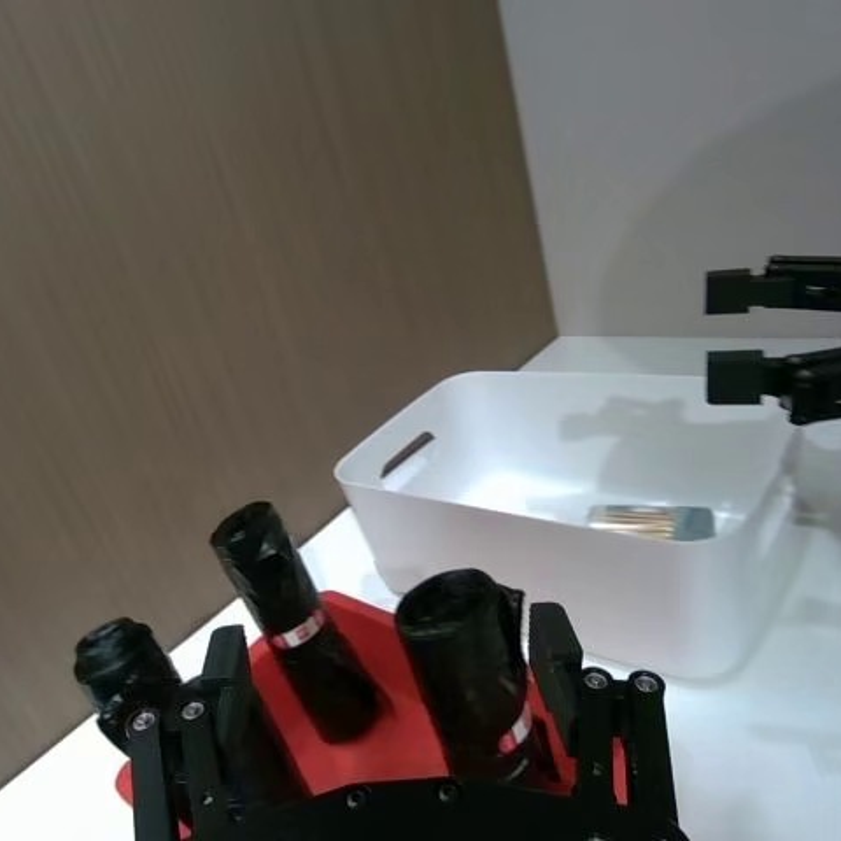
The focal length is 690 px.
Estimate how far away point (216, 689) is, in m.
0.159
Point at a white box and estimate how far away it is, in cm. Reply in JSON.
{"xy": [487, 473], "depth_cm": 65.8}
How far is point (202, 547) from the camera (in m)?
0.597
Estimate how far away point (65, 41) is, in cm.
47.9
